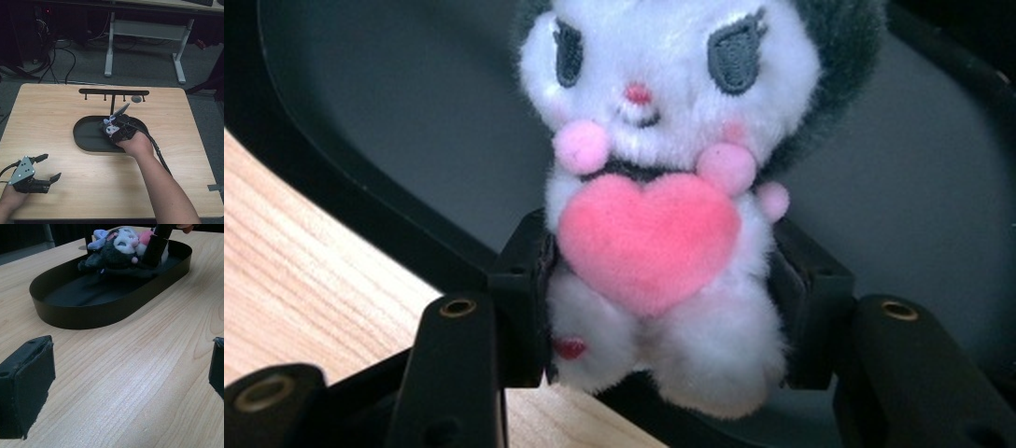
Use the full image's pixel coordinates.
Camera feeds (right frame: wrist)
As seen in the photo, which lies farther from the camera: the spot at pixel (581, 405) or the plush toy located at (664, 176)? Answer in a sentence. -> Between the spot at pixel (581, 405) and the plush toy located at (664, 176), the greater distance from the camera belongs to the spot at pixel (581, 405).
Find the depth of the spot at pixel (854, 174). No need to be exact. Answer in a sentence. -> By my estimate, the spot at pixel (854, 174) is 0.14 m from the camera.
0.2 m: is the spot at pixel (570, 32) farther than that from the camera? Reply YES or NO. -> NO
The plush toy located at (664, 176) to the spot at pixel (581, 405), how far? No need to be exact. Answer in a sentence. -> A straight line from the plush toy located at (664, 176) to the spot at pixel (581, 405) would be 0.10 m long.
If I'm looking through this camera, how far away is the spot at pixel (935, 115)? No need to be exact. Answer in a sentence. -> The z-distance from the camera to the spot at pixel (935, 115) is 0.13 m.
